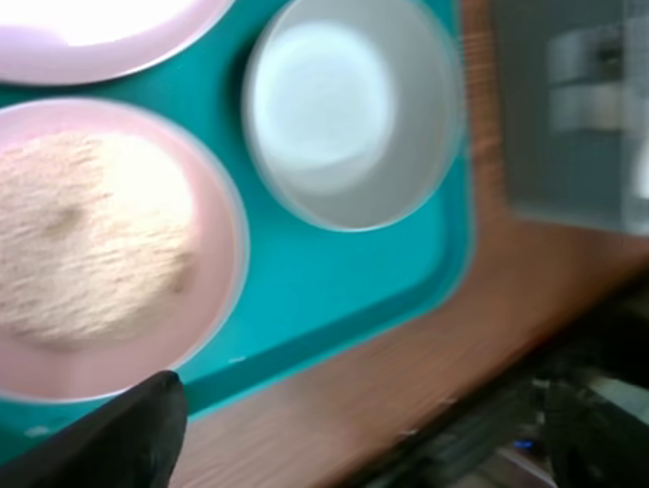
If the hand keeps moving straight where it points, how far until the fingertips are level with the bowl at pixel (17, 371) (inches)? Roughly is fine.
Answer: 3 in
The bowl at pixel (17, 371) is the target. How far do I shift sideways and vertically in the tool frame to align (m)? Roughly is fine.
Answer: 0.15 m left, 0.07 m down
